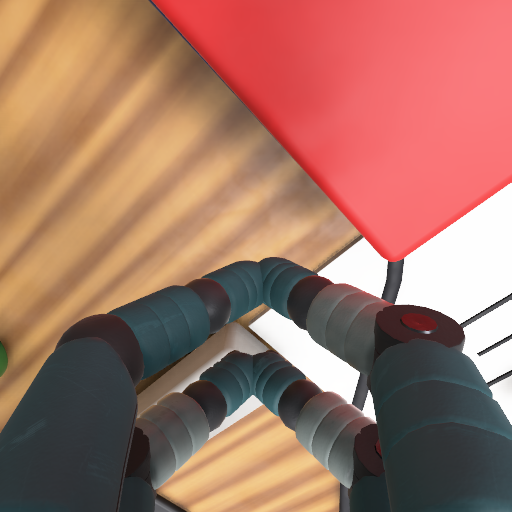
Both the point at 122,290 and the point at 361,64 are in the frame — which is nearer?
the point at 361,64

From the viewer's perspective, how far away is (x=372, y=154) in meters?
0.175

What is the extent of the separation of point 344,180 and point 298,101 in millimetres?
45

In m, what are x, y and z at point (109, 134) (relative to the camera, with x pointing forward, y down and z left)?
(0.275, -0.094, 0.114)

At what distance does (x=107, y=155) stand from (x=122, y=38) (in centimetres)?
8.4

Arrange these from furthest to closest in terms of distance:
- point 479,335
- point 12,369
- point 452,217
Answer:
point 12,369 > point 479,335 > point 452,217

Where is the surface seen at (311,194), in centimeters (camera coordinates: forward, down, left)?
(28.7, -5.0, -4.5)

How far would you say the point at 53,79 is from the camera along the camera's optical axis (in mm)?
260

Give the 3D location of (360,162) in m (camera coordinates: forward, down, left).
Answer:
(0.177, -0.046, -0.052)

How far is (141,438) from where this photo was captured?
93mm

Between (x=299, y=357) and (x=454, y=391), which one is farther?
(x=299, y=357)

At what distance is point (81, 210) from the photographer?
12.00 inches

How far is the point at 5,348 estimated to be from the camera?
38.0 cm

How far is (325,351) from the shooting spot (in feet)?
1.139

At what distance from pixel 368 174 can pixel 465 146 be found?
0.151 ft

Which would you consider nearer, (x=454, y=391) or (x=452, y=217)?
(x=454, y=391)

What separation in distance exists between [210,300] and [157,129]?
0.713 ft

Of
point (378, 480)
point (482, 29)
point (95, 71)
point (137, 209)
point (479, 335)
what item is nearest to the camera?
point (378, 480)

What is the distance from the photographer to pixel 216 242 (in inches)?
12.24

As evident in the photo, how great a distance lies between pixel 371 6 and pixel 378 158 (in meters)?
0.063

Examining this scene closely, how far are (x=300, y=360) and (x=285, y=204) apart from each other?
0.526 feet

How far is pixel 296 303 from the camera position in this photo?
0.097 metres

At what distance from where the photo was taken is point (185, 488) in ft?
1.551
